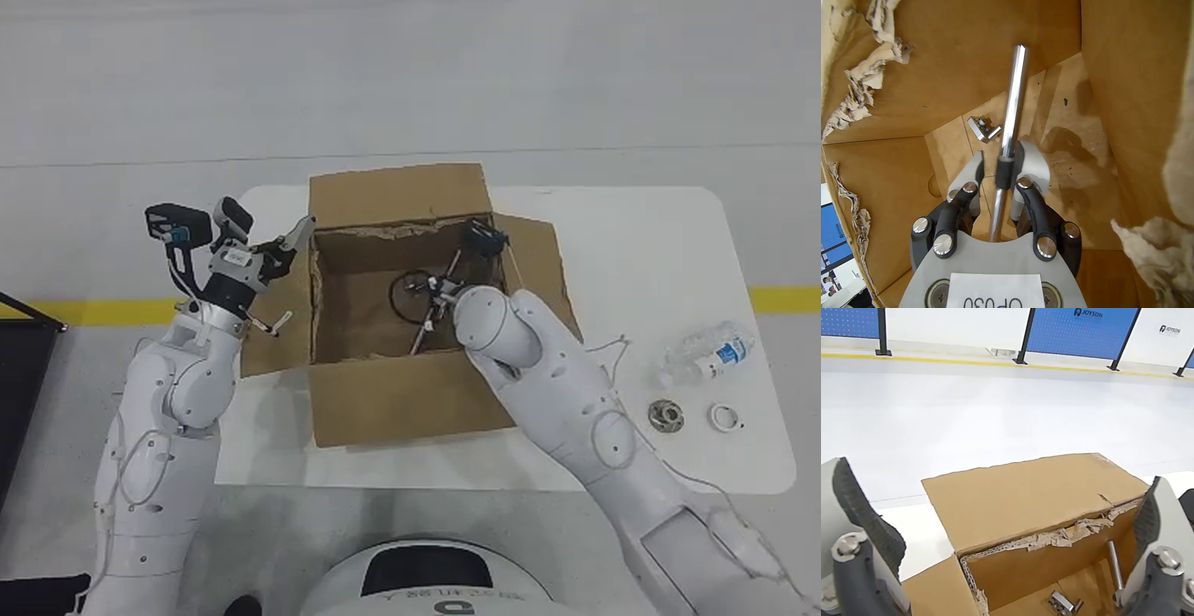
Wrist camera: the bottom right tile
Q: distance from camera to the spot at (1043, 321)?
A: 3.08m.
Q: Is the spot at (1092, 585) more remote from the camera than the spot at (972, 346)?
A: No.
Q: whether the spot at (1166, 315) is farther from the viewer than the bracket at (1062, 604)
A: Yes.
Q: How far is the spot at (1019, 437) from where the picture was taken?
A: 1.96m.
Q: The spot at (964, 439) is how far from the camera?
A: 1.77m.
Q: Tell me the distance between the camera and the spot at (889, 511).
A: 0.46m.
